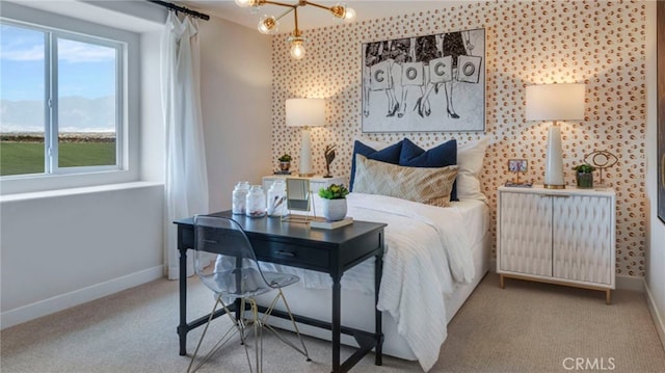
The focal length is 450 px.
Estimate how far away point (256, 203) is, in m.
2.539
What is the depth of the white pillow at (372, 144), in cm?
442.2
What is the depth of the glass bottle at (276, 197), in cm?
254.3
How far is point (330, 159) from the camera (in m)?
4.758
